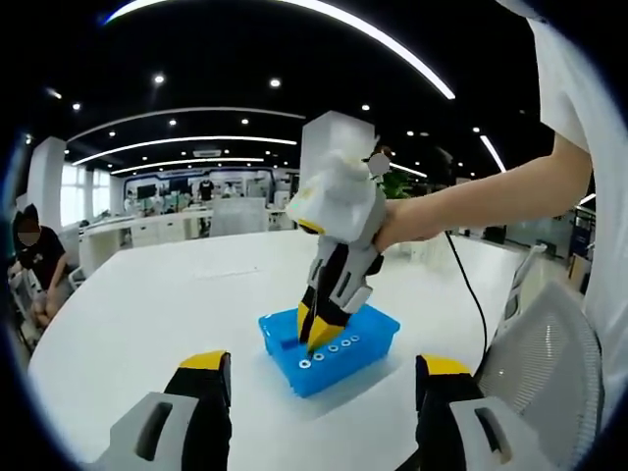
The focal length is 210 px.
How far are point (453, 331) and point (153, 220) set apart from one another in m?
2.84

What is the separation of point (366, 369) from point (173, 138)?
5194 millimetres

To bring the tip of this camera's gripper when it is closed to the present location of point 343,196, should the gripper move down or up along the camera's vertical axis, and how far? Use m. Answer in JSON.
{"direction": "up", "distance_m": 0.104}

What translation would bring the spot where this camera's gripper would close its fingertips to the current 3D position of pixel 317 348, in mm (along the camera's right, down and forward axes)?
(-11, 49, 103)

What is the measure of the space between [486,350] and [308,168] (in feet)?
11.99

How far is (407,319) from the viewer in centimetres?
37.4

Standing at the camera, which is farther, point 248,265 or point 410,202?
point 248,265

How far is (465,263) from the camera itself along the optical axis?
750 mm

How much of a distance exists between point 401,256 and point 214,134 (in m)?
4.75

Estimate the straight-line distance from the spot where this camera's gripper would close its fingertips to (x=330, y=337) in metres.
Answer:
0.10

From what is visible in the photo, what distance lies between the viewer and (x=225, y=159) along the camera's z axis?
14.365 ft

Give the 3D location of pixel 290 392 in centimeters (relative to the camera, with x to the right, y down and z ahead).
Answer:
(-4.0, 16.7, 20.9)

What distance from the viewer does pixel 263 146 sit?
4.51 metres

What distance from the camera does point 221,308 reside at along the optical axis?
0.38 m

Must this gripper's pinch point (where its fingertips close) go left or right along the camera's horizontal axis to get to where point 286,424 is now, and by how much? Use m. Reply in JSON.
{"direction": "left", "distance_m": 0.044}

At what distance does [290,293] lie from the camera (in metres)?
0.47

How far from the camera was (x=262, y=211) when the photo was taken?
1.68 metres

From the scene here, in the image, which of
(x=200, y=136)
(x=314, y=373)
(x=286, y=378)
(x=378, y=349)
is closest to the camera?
(x=314, y=373)

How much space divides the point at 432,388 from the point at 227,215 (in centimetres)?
172.8

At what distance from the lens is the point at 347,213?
165 mm

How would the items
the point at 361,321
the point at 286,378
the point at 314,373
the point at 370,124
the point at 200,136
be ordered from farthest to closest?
1. the point at 200,136
2. the point at 370,124
3. the point at 361,321
4. the point at 286,378
5. the point at 314,373

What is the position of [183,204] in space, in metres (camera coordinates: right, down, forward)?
(-3.439, -1.225, 4.126)

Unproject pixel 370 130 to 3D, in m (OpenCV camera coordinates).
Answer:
(0.804, -2.149, 3.077)

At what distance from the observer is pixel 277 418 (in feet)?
0.55

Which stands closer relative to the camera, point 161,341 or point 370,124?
point 161,341

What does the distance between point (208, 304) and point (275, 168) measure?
5.11 m
